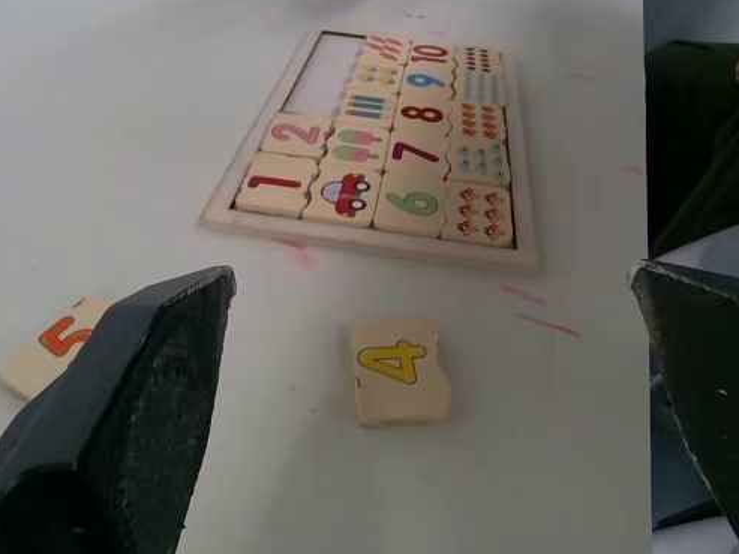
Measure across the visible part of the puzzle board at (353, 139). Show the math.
Actual span: about 13.3 cm
Edges: (251, 126), (524, 161)
Span in the image = sqrt((524 - 251)^2 + (161 - 126)^2) = 275 px
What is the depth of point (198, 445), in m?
0.083
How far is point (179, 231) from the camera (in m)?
0.231
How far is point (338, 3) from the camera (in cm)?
42.4
